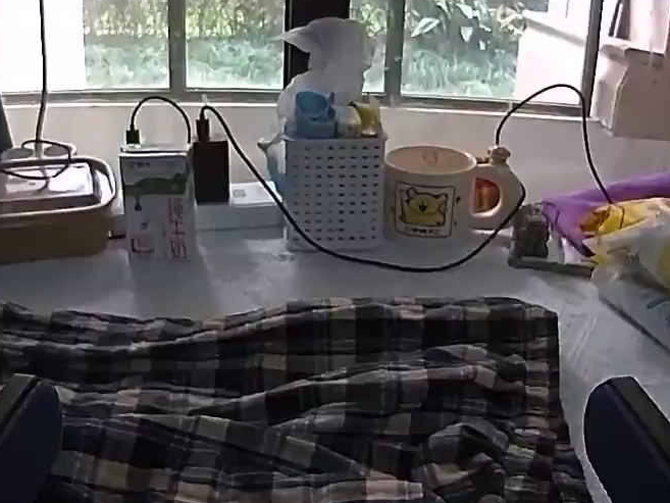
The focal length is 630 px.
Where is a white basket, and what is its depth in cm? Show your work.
Location: (331, 188)
Endpoints: (330, 139), (330, 247)
Size in pixels = 247 - 139 = 108 px
Actual size ~ 10.6 cm
Depth = focal length * actual size / size in pixels = 630 * 10.6 / 108 = 61.8 cm
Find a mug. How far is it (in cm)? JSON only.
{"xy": [433, 183], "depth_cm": 59.4}
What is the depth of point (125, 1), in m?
2.039
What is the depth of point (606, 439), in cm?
9.7
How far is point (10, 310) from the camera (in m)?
0.462
